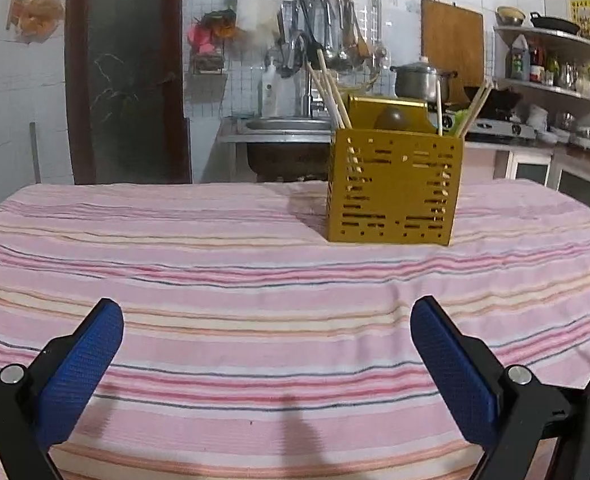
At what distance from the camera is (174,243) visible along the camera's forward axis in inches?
14.61

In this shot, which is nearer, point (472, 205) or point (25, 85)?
point (472, 205)

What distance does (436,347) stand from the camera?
9.4 cm

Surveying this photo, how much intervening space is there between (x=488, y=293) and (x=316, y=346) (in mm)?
181

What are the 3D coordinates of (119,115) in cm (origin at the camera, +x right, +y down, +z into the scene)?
(-87.6, -61.1, 150.8)

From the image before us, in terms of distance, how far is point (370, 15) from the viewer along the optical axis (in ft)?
4.757

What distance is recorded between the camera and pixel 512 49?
60.79 inches

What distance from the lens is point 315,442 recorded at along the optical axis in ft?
0.561

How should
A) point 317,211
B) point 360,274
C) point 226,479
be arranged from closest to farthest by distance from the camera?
1. point 226,479
2. point 360,274
3. point 317,211

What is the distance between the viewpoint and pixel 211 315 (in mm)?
270

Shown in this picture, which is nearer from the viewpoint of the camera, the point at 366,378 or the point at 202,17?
the point at 366,378

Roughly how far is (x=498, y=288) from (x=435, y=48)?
1.729 metres

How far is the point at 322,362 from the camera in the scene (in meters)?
0.231

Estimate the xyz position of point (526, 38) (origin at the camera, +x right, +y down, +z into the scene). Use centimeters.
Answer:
(140.7, -111.9, 146.7)

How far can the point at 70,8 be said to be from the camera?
119.6 cm

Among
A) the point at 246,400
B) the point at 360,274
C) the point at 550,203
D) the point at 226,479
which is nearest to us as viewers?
the point at 226,479

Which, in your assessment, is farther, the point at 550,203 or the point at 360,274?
the point at 550,203

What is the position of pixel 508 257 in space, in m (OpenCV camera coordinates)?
(0.253, 0.027, 0.358)

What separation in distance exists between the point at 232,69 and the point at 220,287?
1461 millimetres

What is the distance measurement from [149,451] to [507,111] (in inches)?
70.11

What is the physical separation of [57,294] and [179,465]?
201 mm

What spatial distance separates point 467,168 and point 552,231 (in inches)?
39.58

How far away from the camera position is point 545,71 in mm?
1460
